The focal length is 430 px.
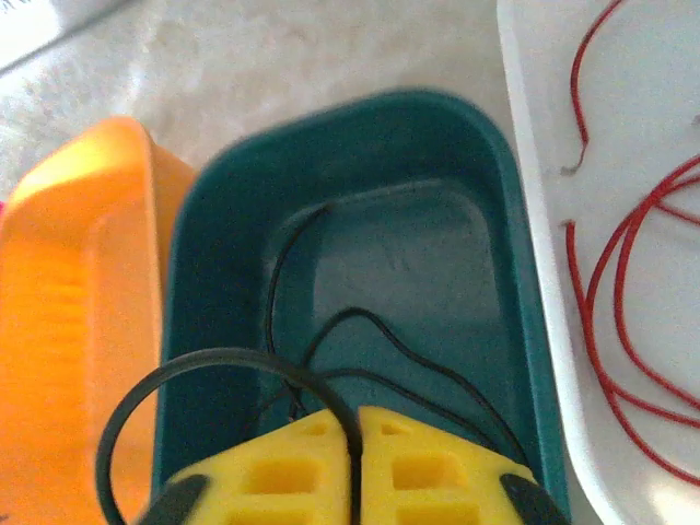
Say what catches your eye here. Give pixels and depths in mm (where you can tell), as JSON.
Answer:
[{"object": "deep teal plastic tray", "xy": [514, 275], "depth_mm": 145}, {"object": "thin black cable", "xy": [209, 352]}]

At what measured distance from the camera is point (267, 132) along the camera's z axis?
20.1 cm

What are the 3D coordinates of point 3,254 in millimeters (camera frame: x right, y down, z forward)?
(-247, -9, 303)

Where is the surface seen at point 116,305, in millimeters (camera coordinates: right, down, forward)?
(-177, 29, 324)

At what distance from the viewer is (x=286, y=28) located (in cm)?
31.1

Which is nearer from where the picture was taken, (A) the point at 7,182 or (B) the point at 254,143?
(B) the point at 254,143

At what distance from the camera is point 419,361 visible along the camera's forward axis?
0.207 meters

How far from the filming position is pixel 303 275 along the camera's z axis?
0.813 ft

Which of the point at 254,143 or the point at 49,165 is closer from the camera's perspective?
the point at 254,143

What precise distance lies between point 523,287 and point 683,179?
99 millimetres

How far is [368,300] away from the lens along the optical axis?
0.749 feet

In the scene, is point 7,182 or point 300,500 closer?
point 300,500

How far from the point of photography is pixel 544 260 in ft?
0.446

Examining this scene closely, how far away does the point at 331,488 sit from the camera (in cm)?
6.0

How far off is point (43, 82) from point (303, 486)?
573 mm

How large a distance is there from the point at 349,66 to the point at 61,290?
270 millimetres

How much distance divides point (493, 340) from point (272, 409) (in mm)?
124

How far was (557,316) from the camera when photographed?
5.16 inches
